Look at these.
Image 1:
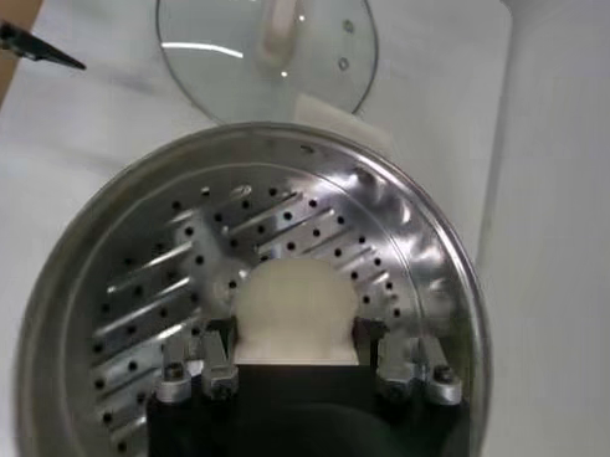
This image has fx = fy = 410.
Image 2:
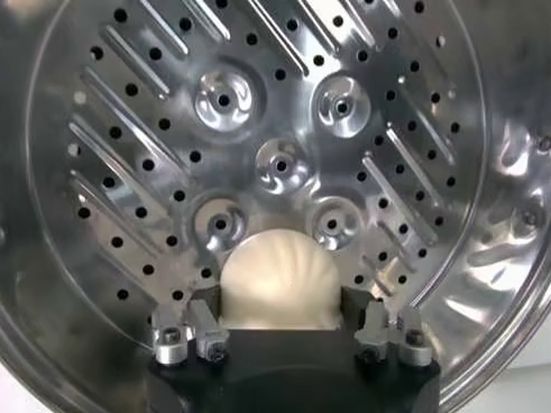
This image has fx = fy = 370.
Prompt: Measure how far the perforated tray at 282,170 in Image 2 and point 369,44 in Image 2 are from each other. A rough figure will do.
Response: 9 cm

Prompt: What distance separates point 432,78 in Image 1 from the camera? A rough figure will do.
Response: 59 cm

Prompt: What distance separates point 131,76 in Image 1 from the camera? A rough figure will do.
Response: 47 cm

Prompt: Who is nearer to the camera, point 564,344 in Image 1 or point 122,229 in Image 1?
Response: point 122,229 in Image 1

